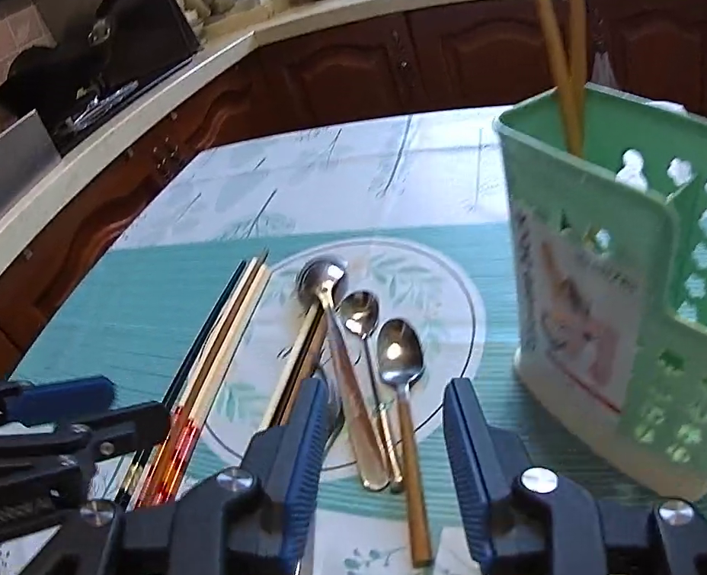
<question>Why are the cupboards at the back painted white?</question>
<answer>They aren't white; they're dark reddish-brown.</answer>
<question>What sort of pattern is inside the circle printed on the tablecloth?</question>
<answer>Leafy sprigs</answer>
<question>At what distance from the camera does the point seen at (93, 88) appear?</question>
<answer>74.9 centimetres</answer>
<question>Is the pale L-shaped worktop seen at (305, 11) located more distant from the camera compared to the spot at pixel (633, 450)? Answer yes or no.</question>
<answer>Yes</answer>
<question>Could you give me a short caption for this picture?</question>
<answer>Robot gripper facing cutlery on a kitchen table</answer>
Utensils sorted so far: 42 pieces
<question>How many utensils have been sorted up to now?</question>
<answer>So far, 42 pieces have been sorted.</answer>
